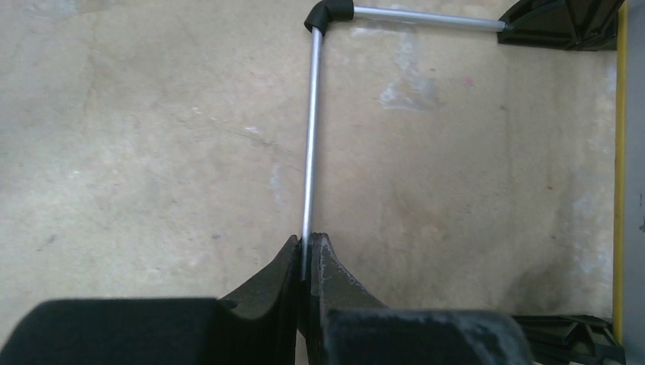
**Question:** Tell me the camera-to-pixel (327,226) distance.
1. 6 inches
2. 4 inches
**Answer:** 1

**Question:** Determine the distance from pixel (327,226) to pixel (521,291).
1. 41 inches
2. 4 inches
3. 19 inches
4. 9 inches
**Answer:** 2

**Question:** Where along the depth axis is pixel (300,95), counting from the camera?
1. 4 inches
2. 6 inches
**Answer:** 2

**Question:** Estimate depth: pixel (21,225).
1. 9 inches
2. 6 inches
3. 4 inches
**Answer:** 2

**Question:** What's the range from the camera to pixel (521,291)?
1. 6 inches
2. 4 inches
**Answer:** 1

